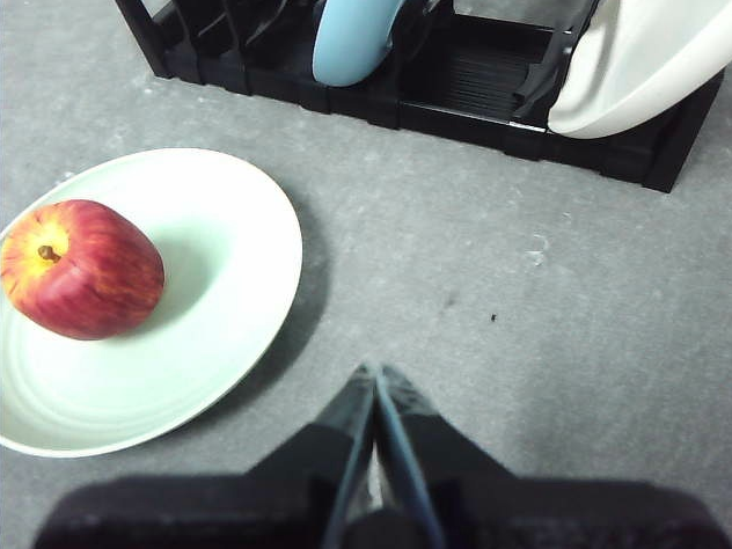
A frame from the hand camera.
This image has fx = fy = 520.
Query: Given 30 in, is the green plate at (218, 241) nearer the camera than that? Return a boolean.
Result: true
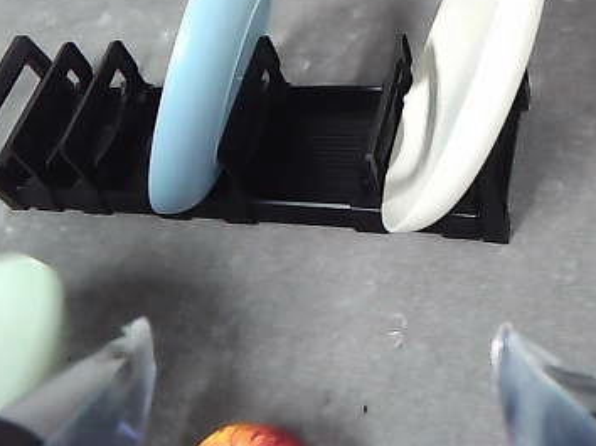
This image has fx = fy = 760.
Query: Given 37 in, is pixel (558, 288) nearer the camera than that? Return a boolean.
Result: true
